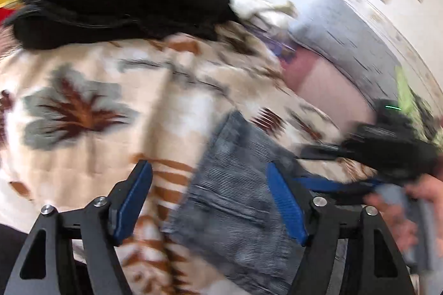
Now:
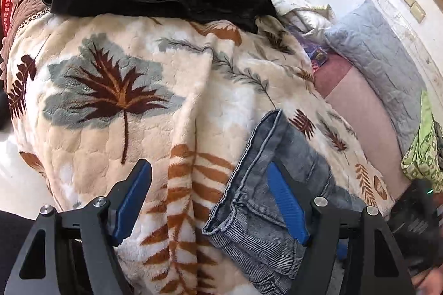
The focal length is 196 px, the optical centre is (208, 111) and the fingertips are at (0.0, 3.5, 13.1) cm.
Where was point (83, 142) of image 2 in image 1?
[57, 161]
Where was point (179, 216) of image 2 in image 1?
[143, 217]
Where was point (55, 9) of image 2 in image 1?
[25, 45]
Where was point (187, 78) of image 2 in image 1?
[144, 93]
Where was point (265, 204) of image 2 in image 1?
[236, 201]
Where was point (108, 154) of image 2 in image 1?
[78, 169]
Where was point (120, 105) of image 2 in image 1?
[85, 125]
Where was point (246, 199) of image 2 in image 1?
[211, 198]
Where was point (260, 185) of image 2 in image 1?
[229, 184]
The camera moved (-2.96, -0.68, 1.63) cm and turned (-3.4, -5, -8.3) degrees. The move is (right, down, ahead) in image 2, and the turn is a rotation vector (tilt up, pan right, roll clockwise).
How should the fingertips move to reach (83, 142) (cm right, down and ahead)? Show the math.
In image 1: (57, 161)
Lens distortion: too large to triangulate
Depth ≈ 13.2 cm
Right of the camera ≈ -9.9 cm
Down from the camera ≈ 2.4 cm
From the fingertips = (right, down, depth) - fingertips = (-9.9, 2.4, 13.2) - (0.0, 3.5, 13.1) = (-9.9, -1.1, 0.1) cm
Between the fingers? no
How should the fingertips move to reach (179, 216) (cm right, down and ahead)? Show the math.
In image 1: (143, 217)
Lens distortion: too large to triangulate
Depth ≈ 12.1 cm
Right of the camera ≈ -2.0 cm
Down from the camera ≈ 7.3 cm
From the fingertips = (right, down, depth) - fingertips = (-2.0, 7.3, 12.1) - (0.0, 3.5, 13.1) = (-2.0, 3.8, -1.0) cm
Between the fingers? no
